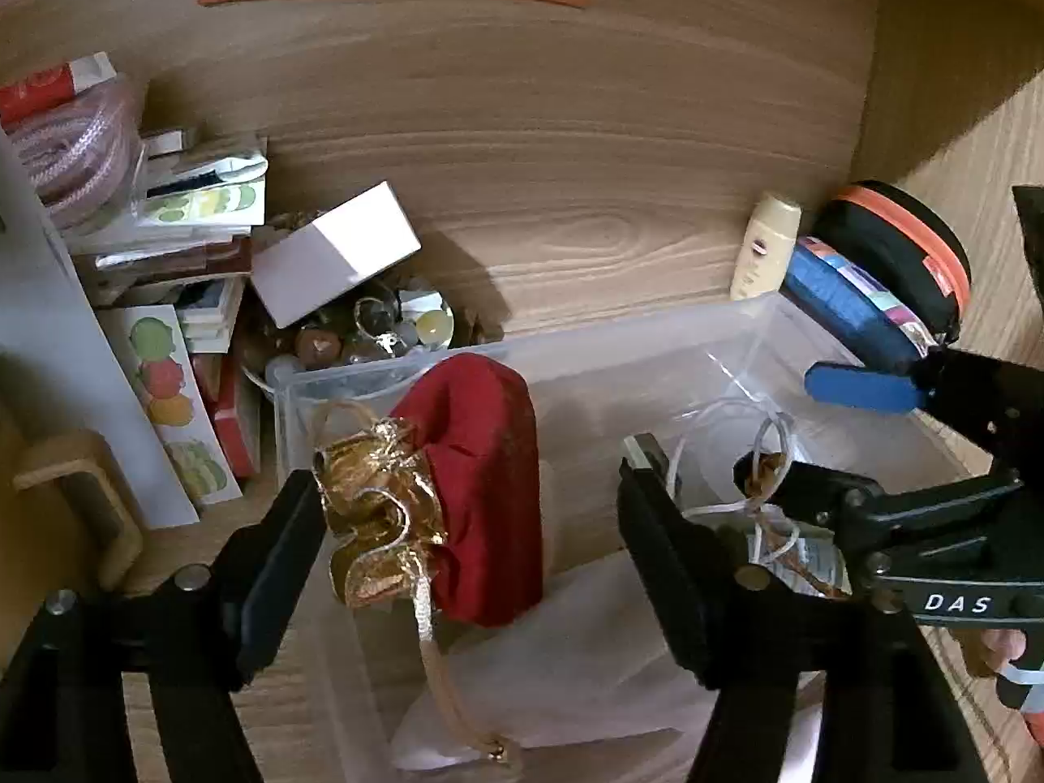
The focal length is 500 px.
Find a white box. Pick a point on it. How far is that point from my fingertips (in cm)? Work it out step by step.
Where the fingertips would meet: pixel (473, 479), depth ≈ 13.1 cm
White box: pixel (337, 251), depth ≈ 20.0 cm
Ahead = object depth - fingertip depth = 20.0 - 13.1 = 6.9 cm
Right of the fingertips ≈ -5.7 cm
Down from the fingertips ≈ -7.6 cm
Distance = √(ahead² + right² + down²) = √(6.9² + (-5.7)² + (-7.6)²) = 11.7 cm
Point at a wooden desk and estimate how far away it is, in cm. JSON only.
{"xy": [556, 165], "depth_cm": 28.6}
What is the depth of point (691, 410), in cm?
26.8
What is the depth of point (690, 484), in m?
0.231
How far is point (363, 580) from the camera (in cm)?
10.7
